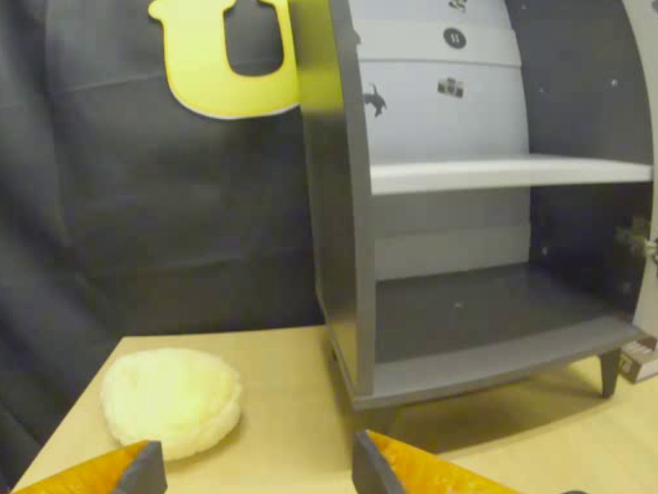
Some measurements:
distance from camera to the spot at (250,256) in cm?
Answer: 79.3cm.
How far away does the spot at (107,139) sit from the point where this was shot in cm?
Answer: 67.9cm.
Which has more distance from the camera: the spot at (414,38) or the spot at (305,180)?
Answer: The spot at (305,180).
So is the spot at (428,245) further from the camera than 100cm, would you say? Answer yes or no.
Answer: No.
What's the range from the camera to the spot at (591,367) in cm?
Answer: 59.5cm.
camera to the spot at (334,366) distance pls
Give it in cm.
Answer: 69.9cm.
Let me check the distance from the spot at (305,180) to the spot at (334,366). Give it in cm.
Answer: 39.1cm.
